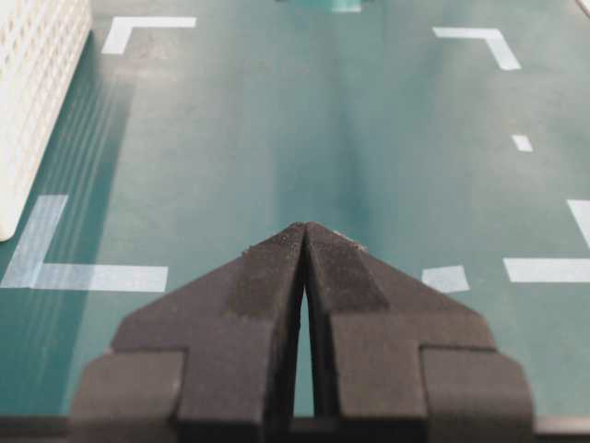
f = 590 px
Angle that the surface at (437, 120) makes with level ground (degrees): 0
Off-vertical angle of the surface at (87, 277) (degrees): 90
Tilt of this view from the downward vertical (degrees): 45
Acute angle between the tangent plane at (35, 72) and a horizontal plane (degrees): 85
